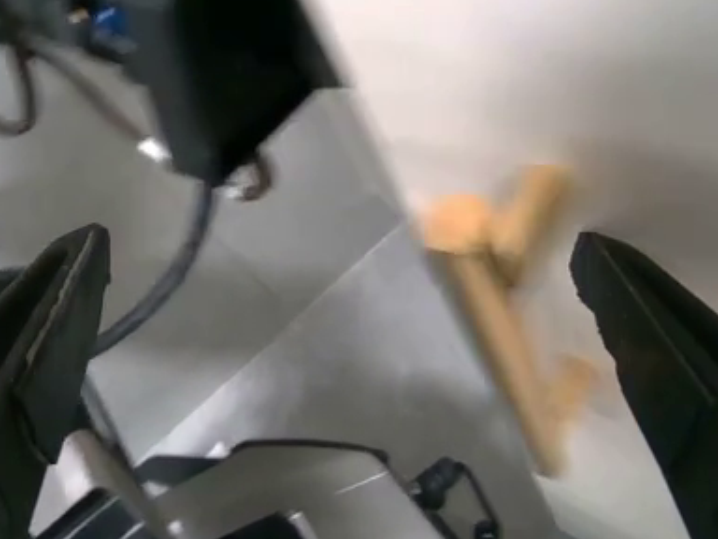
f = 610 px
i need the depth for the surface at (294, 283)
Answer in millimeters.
around 910 millimeters
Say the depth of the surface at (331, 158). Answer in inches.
around 31.8 inches
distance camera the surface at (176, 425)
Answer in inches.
around 36.9 inches
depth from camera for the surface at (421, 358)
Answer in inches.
around 35.0 inches
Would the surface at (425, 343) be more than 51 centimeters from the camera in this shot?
yes
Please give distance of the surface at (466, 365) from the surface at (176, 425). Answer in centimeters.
around 45.2 centimeters
